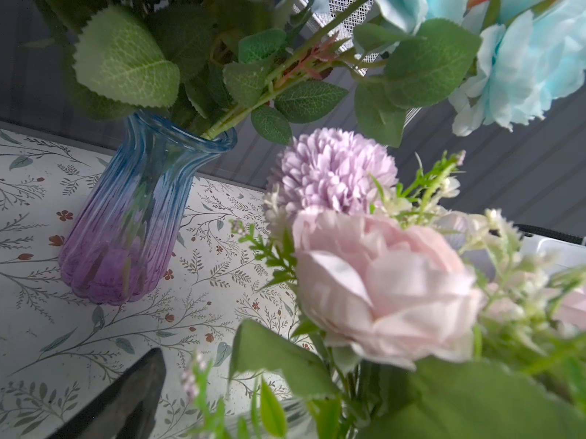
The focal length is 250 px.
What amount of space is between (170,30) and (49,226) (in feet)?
0.977

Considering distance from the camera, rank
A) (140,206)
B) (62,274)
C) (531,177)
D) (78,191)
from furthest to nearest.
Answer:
(531,177)
(78,191)
(62,274)
(140,206)

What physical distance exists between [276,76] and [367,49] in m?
0.061

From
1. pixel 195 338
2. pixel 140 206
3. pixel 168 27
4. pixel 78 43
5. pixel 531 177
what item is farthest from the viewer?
pixel 531 177

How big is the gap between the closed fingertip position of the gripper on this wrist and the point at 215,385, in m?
0.246

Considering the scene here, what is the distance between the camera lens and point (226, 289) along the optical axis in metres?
0.387

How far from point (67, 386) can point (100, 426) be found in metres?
0.225

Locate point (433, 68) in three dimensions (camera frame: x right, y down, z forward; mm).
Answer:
(67, -68, 120)

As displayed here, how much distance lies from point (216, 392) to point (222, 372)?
2.2cm

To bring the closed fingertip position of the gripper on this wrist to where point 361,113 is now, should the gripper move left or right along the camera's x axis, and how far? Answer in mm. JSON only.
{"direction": "right", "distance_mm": 47}

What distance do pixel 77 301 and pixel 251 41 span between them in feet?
0.976

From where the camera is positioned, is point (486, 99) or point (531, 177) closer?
point (486, 99)

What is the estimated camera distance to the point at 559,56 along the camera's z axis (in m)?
0.109

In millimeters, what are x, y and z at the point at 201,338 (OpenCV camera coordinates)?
(-117, 143, 311)

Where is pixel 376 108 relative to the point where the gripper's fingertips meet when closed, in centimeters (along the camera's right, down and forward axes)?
(5.3, -11.3, 5.5)

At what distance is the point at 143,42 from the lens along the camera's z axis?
0.104 meters

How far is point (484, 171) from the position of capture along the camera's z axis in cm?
65.8

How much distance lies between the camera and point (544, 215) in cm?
57.9

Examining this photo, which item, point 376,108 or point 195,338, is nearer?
point 376,108

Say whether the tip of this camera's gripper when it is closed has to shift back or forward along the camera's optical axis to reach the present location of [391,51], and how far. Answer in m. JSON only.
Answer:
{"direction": "forward", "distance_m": 0.039}

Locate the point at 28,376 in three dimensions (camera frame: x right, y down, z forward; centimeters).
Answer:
(-22.1, 12.3, 19.9)

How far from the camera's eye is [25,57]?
0.325 meters

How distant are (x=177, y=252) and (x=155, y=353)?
314 millimetres

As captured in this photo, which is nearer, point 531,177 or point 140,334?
point 140,334

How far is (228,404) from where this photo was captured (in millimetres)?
279

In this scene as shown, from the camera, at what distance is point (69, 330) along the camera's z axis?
235 millimetres

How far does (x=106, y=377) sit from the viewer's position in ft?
0.750
